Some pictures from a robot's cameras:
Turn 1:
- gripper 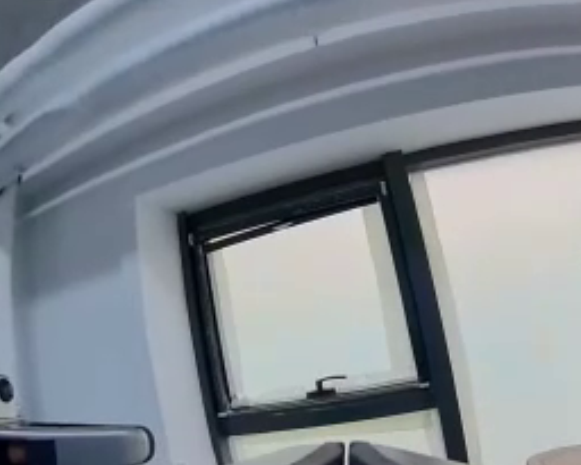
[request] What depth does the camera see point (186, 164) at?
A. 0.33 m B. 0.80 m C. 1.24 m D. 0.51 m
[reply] C
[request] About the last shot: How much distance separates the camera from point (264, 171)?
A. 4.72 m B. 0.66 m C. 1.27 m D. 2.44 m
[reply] C
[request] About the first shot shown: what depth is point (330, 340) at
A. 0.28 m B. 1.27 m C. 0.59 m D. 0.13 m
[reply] B
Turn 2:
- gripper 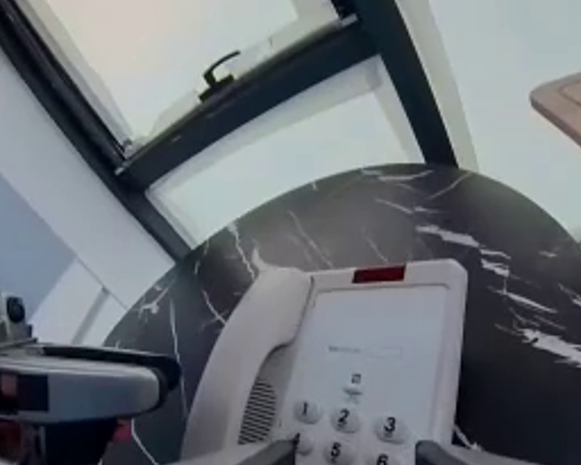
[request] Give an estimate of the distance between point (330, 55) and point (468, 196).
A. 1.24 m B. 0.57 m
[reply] B
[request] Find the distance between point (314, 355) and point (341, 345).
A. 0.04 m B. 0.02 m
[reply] B
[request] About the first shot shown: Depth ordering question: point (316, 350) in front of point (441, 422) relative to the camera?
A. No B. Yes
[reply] A
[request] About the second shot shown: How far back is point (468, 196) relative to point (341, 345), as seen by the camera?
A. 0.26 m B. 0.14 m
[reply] B
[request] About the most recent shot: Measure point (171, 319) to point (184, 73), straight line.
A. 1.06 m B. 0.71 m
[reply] B
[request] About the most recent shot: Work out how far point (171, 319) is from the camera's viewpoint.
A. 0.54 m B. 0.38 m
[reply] A
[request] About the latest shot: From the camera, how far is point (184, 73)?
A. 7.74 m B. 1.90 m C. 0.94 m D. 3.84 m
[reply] C
